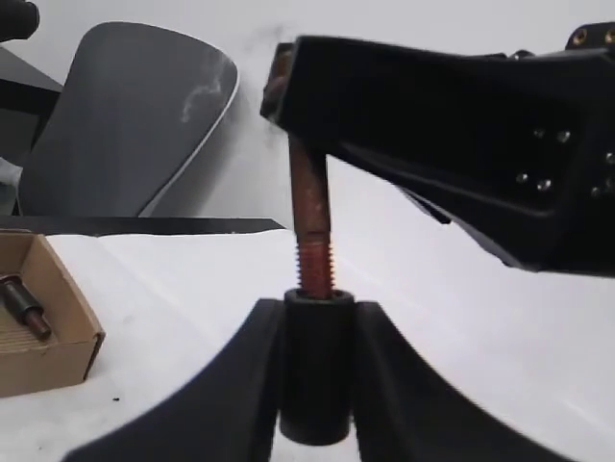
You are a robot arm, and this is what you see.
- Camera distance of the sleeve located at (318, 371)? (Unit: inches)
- 4.2in
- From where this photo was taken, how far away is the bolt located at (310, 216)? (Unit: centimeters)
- 11.1cm
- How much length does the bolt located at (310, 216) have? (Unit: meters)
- 0.036m
